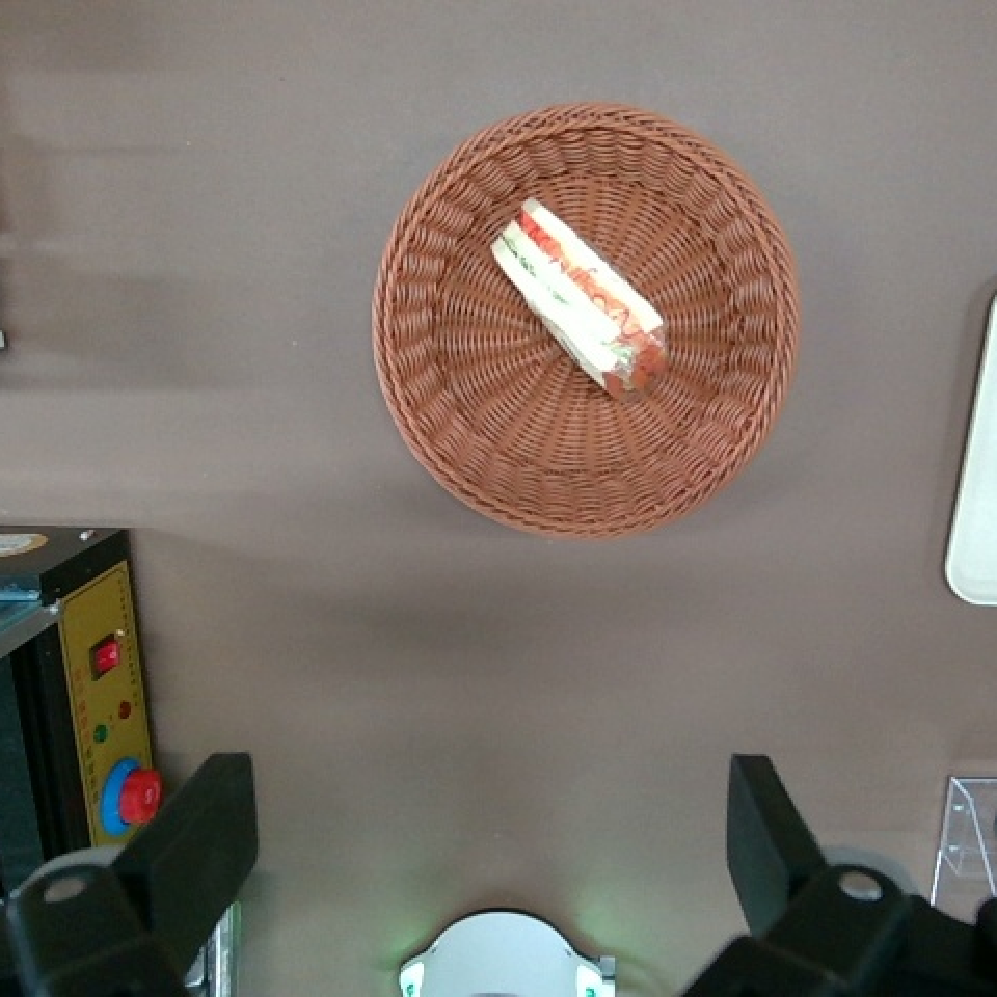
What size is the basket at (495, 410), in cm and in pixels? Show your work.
Actual span: about 29.0 cm
Opposite edges: (584, 104), (584, 536)
Span in pixels = 536 - 104 = 432 px
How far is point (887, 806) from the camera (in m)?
0.712
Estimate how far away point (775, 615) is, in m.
0.666
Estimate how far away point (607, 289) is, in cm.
49.8
